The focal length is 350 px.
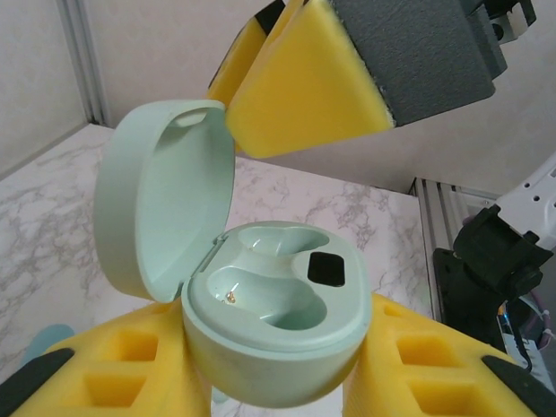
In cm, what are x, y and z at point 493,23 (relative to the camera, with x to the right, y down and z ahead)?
(6.7, -5.7, 10.8)

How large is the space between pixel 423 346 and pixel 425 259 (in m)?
0.519

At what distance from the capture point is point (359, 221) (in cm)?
59.6

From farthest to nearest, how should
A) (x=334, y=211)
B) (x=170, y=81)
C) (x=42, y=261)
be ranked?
(x=170, y=81) > (x=334, y=211) > (x=42, y=261)

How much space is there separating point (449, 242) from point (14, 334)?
2.014ft

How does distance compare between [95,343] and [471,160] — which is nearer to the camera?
[95,343]

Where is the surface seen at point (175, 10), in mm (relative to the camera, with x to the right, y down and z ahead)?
(-189, -365, 636)

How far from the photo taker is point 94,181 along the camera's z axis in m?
0.599

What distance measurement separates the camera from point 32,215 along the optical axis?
20.45 inches

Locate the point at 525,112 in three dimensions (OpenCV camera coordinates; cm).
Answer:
(42.8, -16.5, 60.2)

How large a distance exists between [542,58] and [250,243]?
0.665m

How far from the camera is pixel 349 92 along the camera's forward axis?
0.080 m

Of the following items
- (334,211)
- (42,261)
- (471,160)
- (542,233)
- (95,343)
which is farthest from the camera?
(471,160)

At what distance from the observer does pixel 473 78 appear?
85 millimetres

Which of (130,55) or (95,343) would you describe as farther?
(130,55)

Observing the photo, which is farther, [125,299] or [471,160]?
[471,160]

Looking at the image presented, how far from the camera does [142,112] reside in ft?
0.197

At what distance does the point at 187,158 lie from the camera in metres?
0.089

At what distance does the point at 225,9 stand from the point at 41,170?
1.423ft

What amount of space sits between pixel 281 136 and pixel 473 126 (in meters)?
0.665

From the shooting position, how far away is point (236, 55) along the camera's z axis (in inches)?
5.82

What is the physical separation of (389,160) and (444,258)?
0.834ft

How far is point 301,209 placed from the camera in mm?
605
